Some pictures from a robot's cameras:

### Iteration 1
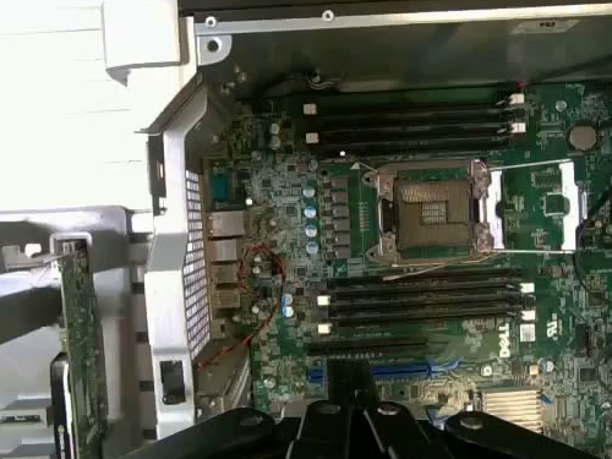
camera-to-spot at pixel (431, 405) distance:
36.2 centimetres
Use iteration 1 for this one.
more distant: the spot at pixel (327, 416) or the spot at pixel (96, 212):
the spot at pixel (96, 212)

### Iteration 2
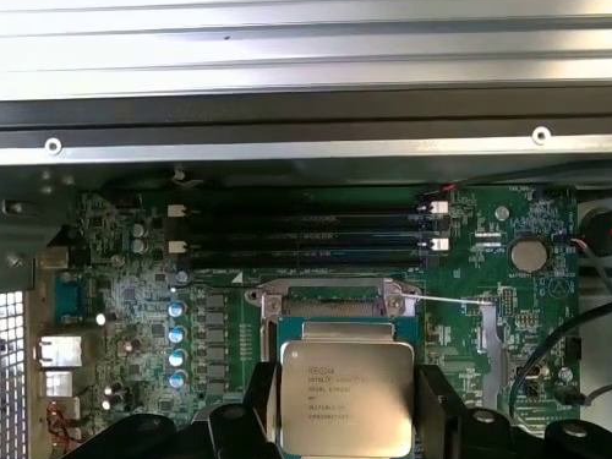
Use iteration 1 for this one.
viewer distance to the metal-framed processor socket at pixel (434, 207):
35.4 centimetres
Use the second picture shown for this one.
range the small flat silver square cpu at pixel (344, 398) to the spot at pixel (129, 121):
9.9 centimetres

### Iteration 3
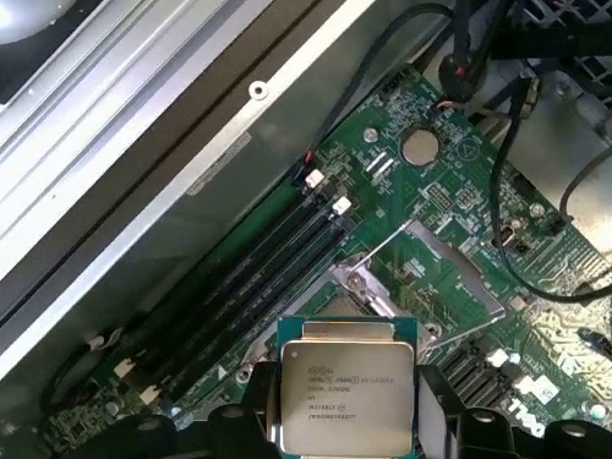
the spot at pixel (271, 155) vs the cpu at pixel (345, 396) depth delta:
8.5 centimetres
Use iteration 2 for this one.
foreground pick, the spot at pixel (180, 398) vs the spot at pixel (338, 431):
the spot at pixel (338, 431)

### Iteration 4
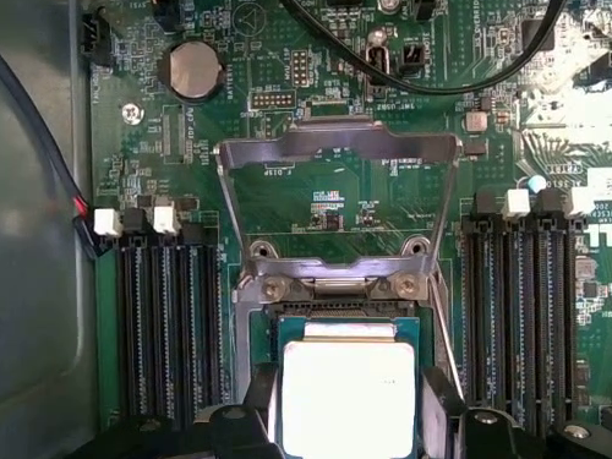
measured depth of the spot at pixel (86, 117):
17.8 centimetres
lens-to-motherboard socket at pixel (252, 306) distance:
17.1 centimetres
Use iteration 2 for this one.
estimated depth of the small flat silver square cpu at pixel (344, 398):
13.3 centimetres
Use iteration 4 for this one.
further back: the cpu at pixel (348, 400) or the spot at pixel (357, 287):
the spot at pixel (357, 287)
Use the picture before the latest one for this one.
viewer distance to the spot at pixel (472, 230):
26.7 centimetres
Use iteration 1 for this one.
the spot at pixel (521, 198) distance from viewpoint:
35.9 centimetres
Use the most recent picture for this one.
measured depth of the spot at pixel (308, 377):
13.8 centimetres
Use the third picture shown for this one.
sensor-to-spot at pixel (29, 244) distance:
30.9 centimetres
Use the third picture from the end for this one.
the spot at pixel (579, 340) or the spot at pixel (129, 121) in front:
the spot at pixel (129, 121)
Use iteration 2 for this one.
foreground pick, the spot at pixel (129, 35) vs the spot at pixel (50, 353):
the spot at pixel (50, 353)
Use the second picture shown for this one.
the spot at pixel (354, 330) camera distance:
14.0 centimetres
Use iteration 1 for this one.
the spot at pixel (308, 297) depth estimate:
35.9 centimetres
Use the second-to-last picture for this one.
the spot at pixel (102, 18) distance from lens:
30.8 centimetres
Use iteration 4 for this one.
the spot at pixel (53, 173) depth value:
16.1 centimetres
